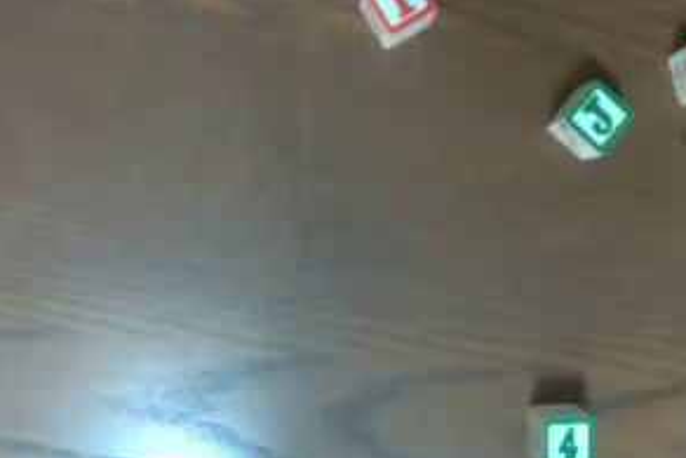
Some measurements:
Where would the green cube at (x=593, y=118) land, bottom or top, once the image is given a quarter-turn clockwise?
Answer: bottom
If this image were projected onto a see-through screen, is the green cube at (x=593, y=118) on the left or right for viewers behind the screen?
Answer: left
